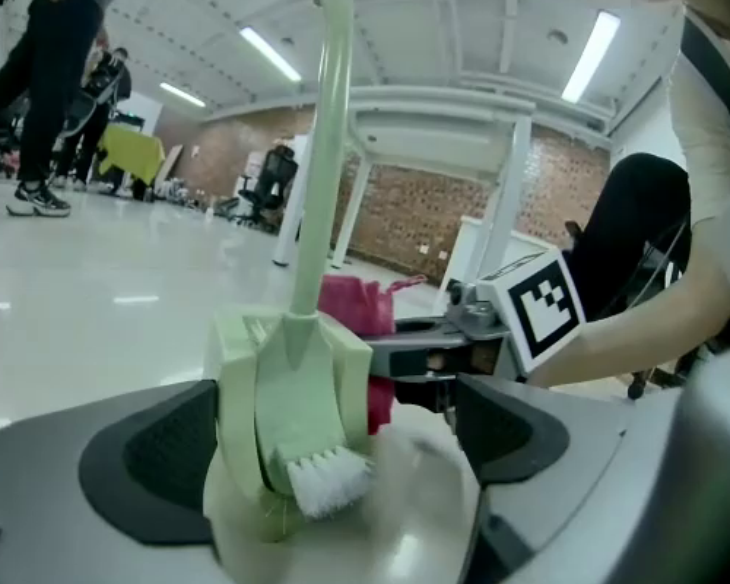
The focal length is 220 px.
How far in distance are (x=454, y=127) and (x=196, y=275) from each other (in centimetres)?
89.9

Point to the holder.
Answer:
[237,402]

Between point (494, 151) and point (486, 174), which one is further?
point (486, 174)

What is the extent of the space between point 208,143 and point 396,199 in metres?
4.987

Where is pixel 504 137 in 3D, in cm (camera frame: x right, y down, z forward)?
(48.1, -49.8, 58.2)

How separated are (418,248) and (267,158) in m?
2.216

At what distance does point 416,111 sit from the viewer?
618 millimetres

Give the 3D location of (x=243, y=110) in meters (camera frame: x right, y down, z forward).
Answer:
(-2.609, -4.010, 3.477)

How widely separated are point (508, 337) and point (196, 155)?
269.13 inches

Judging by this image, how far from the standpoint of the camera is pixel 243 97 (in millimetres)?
3378

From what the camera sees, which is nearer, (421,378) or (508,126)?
(421,378)

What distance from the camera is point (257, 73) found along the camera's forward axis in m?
2.662

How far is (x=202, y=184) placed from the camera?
13.047ft

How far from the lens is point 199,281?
422mm

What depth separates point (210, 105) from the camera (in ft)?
11.874

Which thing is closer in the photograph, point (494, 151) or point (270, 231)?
point (494, 151)

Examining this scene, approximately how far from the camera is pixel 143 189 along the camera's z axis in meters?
1.565

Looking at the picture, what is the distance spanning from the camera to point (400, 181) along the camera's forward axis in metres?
2.741
